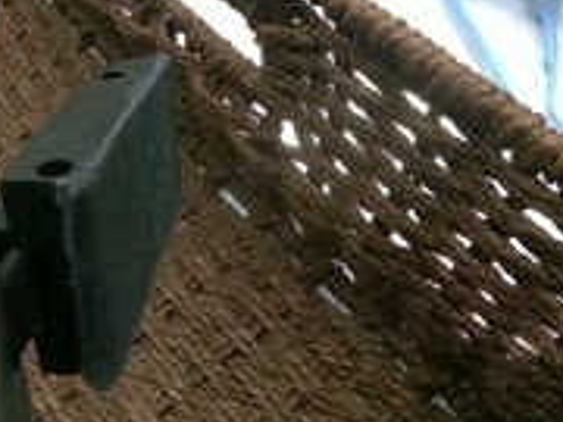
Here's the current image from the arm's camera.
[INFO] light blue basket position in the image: Can't see any light blue basket
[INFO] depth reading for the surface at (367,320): 228 millimeters
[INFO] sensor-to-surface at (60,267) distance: 80 millimeters
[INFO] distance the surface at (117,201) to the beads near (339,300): Not found
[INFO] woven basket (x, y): (417,101)
